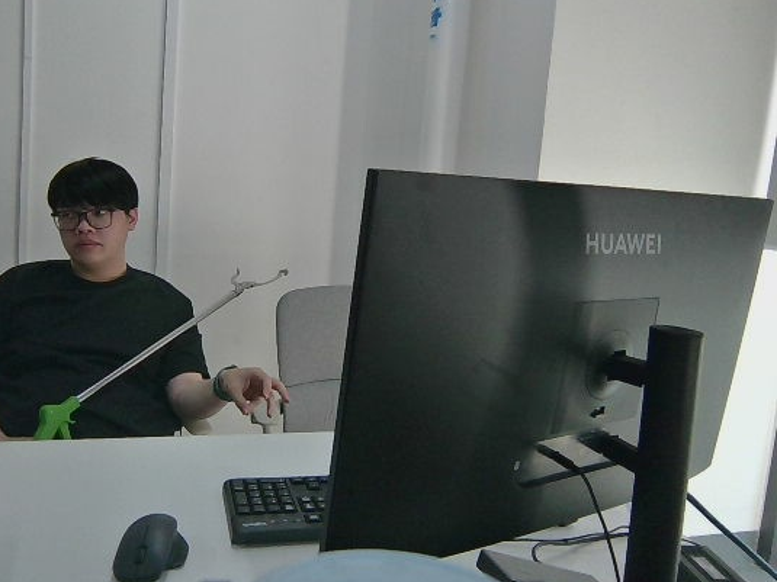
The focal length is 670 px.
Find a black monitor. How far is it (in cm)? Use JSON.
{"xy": [497, 295], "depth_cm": 52.4}
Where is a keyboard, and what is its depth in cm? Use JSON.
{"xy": [269, 510], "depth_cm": 82.8}
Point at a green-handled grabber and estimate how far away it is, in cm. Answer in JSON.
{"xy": [55, 421], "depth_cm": 125.6}
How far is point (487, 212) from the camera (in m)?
0.506
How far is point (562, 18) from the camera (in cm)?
172.9
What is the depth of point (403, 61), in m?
2.353
